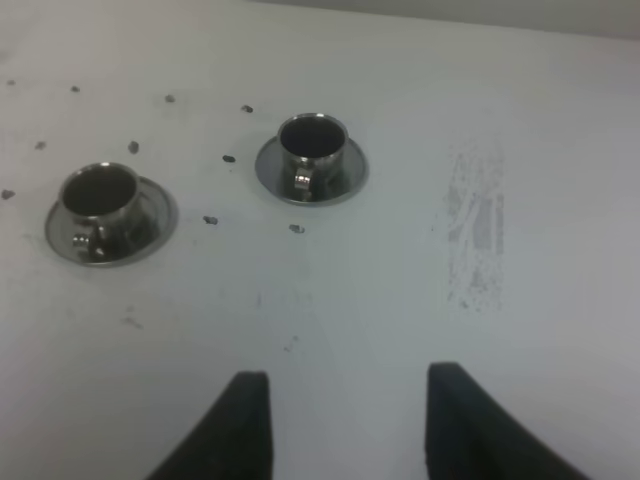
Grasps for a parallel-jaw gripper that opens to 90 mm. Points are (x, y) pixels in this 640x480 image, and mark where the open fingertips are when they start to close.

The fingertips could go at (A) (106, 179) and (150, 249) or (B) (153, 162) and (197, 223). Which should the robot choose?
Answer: A

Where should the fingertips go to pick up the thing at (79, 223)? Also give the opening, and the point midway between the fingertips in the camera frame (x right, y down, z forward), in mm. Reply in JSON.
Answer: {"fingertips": [[49, 239], [165, 204]], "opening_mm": 88, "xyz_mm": [-162, -18, 470]}

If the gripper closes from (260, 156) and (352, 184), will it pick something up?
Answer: Yes

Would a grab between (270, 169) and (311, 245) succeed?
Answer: No

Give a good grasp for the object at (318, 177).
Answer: [[259, 163], [362, 164]]

